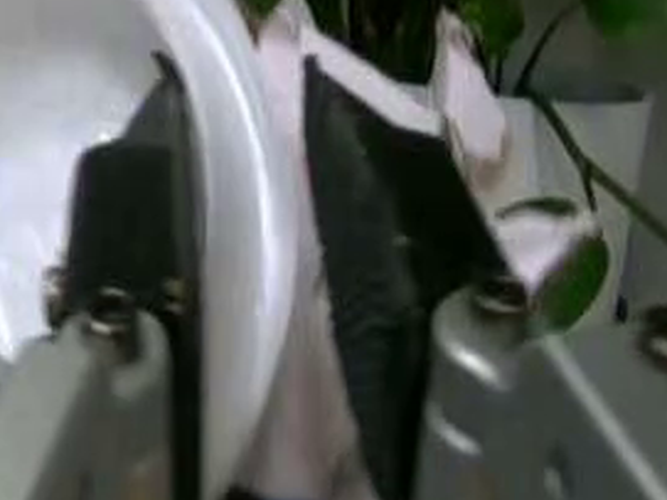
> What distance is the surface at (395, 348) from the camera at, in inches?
3.8
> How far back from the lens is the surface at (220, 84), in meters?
0.134
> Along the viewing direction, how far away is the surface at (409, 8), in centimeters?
54.7
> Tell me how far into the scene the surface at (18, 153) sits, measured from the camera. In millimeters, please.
151
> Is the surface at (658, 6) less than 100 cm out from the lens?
yes
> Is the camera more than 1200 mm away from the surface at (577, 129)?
no
